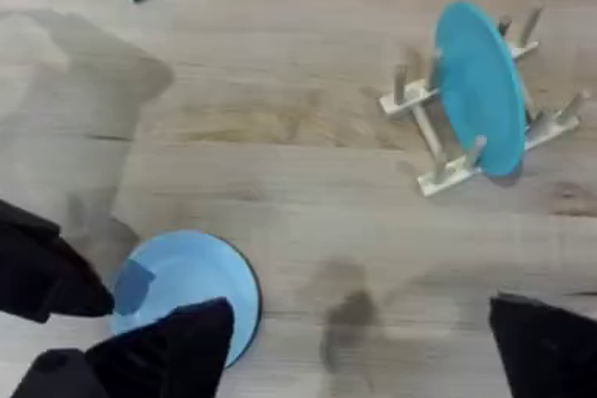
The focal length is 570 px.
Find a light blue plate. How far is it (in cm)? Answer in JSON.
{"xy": [199, 288], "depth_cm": 43.5}
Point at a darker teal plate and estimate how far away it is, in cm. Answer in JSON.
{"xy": [478, 82], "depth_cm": 36.4}
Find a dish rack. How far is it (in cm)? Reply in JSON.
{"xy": [431, 129], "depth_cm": 43.1}
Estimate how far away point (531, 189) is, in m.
0.433
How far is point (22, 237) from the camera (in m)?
0.328
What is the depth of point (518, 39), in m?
0.425
